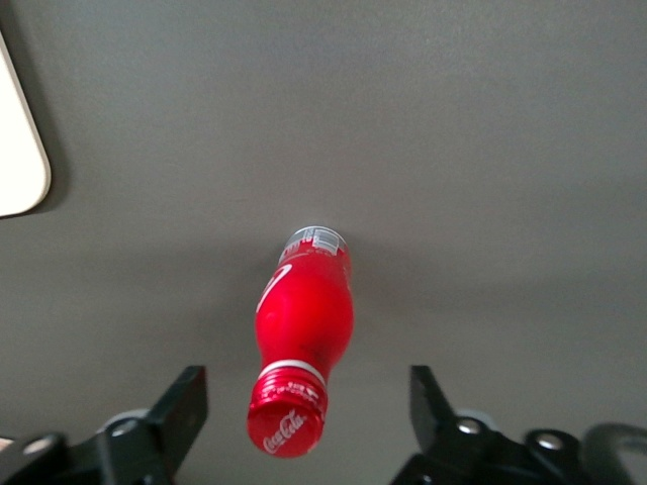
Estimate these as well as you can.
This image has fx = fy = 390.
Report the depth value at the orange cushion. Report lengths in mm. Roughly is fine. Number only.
can't see any orange cushion

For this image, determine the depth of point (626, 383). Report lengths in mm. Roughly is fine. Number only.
330

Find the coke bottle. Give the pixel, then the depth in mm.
(301, 334), 156 mm

